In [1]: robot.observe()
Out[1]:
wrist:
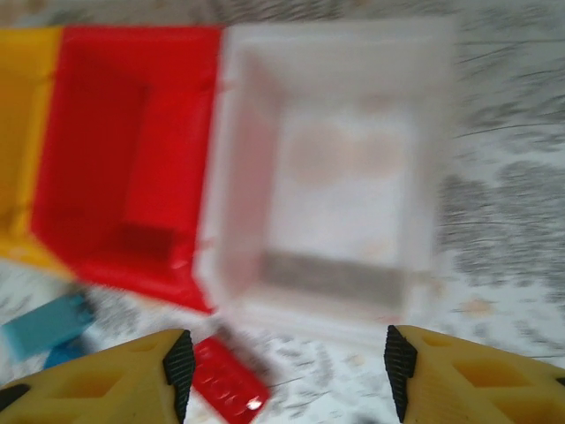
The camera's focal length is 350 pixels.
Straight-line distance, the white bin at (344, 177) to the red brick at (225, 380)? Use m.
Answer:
0.168 m
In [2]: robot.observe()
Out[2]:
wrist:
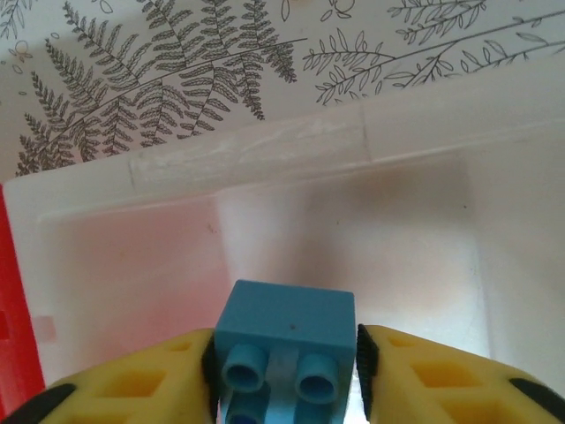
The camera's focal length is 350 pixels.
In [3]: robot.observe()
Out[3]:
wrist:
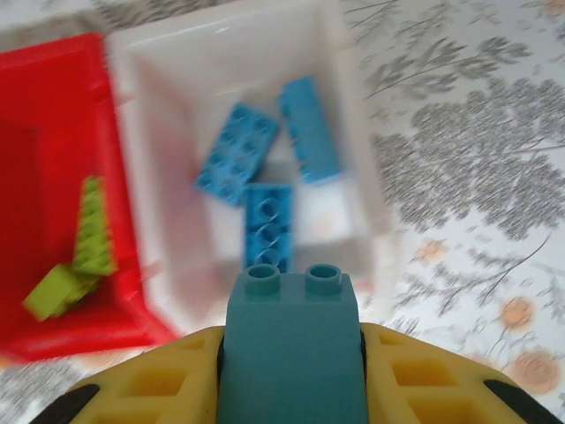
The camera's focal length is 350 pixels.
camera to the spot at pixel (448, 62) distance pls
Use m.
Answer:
0.233 m
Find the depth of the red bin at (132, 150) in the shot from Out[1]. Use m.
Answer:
0.293 m
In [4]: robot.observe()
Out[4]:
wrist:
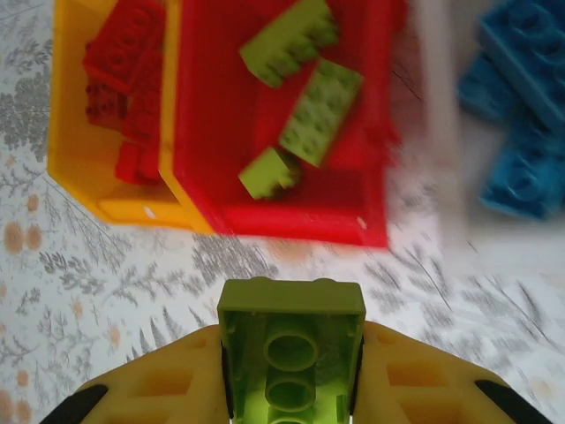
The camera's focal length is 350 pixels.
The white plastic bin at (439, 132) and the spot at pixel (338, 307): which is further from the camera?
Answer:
The white plastic bin at (439, 132)
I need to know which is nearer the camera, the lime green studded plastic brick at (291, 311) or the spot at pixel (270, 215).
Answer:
The lime green studded plastic brick at (291, 311)
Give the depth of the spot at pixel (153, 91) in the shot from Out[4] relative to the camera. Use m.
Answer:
0.239 m
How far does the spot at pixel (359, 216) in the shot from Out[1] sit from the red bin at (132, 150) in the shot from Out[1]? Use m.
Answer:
0.198 m
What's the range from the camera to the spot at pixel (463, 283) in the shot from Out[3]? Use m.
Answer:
0.227 m
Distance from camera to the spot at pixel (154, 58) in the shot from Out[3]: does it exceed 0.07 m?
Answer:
Yes
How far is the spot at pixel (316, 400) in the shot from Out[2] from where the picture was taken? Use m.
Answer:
0.077 m
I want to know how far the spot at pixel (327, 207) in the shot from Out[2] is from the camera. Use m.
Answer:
0.132 m
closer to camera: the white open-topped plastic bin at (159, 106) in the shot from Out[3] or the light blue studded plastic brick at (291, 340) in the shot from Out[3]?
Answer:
The light blue studded plastic brick
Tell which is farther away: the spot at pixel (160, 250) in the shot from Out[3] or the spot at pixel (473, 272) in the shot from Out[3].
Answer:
The spot at pixel (473, 272) in the shot from Out[3]
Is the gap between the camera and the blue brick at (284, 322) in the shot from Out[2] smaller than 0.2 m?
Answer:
Yes
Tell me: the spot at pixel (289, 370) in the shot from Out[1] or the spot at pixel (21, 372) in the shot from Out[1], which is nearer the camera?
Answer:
The spot at pixel (289, 370) in the shot from Out[1]
